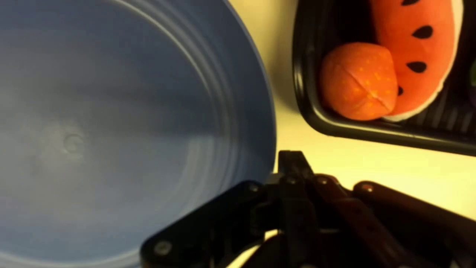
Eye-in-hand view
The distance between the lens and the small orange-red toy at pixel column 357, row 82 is 6.4 inches.
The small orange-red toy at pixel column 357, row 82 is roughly 1.9 inches across.
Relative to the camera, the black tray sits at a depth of 8.1 inches.
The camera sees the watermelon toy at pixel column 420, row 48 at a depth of 6.8 inches.
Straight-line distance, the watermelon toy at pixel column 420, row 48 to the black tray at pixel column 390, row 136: 2.6 inches.
